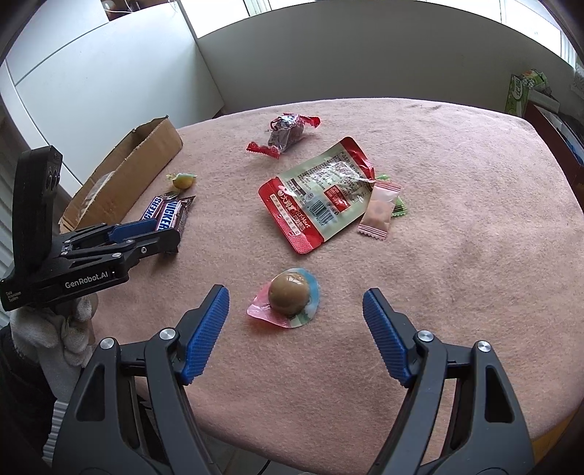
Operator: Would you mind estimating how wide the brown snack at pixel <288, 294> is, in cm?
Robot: 2.6 cm
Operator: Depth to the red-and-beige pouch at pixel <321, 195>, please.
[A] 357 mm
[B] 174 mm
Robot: B
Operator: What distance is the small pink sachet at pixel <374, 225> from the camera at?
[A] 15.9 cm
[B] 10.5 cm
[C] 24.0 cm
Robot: A
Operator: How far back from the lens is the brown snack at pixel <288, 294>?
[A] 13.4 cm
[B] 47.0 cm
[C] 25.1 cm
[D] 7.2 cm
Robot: A
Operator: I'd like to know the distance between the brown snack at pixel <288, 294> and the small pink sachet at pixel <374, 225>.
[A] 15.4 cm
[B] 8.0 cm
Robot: B
